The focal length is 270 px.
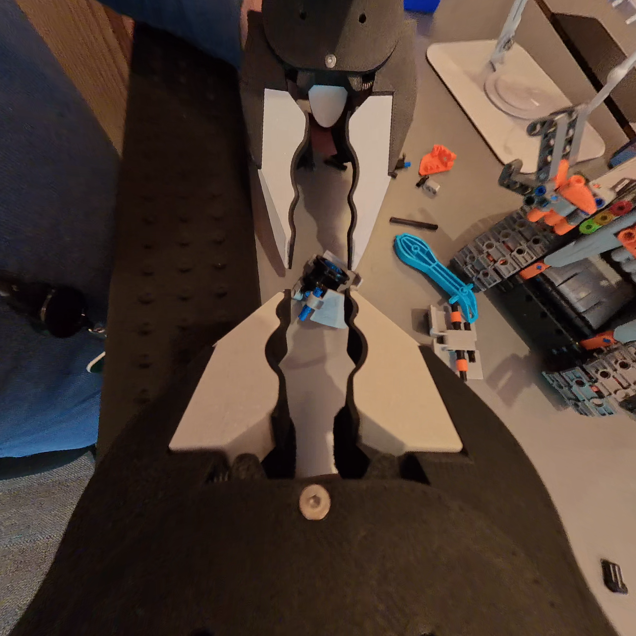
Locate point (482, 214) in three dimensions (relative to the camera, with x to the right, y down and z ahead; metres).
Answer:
(0.169, -0.106, 0.273)

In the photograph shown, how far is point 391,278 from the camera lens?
0.767 ft

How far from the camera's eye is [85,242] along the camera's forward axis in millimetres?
179

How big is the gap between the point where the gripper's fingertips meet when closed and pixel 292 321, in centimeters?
6.2

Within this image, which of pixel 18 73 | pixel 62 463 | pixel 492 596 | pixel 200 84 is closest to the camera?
pixel 492 596

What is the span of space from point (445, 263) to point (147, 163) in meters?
0.266

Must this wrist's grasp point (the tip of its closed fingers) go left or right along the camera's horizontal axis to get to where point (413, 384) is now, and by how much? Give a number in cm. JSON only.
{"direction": "right", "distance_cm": 2.8}

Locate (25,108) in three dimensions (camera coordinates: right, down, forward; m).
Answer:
(-0.157, -0.112, 0.143)

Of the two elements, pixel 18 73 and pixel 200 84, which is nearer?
pixel 18 73

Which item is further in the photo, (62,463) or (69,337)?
(62,463)

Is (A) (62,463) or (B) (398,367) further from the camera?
(A) (62,463)

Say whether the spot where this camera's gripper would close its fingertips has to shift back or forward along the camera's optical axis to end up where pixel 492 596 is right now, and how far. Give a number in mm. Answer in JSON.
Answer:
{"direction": "back", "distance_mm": 113}

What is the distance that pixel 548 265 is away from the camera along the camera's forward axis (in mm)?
199

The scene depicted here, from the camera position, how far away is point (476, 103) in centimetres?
32.6

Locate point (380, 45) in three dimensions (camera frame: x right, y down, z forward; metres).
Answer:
(0.033, -0.144, 0.141)

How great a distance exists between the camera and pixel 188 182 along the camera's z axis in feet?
0.695

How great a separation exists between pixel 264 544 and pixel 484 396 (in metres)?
0.219

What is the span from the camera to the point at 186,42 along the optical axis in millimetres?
261

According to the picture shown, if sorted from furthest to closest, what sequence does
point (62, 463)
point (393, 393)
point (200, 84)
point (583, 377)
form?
point (62, 463) → point (200, 84) → point (583, 377) → point (393, 393)

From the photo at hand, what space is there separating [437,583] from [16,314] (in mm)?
212

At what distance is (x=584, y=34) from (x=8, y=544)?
5.928 ft

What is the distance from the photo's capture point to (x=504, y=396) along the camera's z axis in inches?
8.37

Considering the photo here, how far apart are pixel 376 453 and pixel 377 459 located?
0.041 ft

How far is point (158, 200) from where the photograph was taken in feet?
0.667

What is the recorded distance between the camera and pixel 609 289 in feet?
0.640

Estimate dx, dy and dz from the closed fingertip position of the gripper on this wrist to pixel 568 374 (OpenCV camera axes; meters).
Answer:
(0.181, 0.055, 0.041)

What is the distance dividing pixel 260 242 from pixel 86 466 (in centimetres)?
112.8
